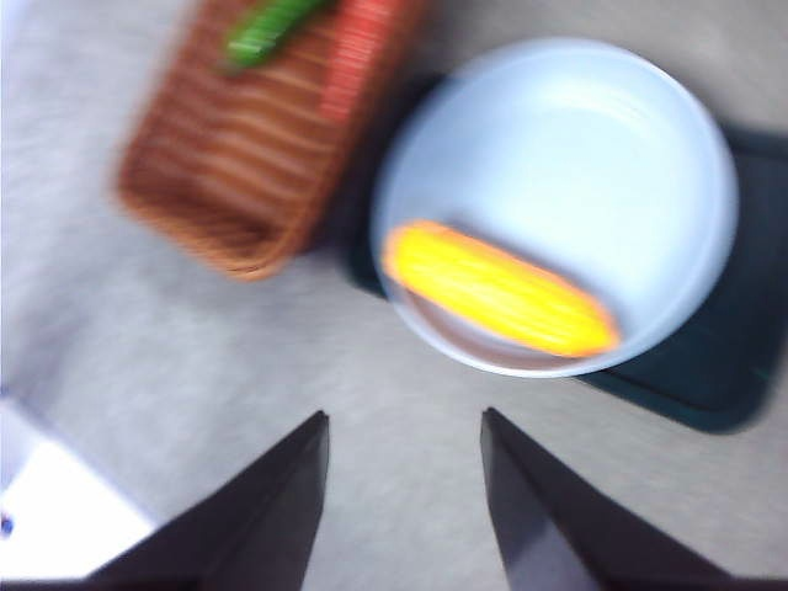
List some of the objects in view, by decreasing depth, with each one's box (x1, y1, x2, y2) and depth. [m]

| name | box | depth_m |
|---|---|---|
| brown woven basket | [118, 0, 426, 281] | 0.449 |
| light blue plate | [373, 39, 738, 377] | 0.337 |
| yellow toy corn | [383, 220, 619, 357] | 0.294 |
| black tray | [342, 76, 788, 432] | 0.288 |

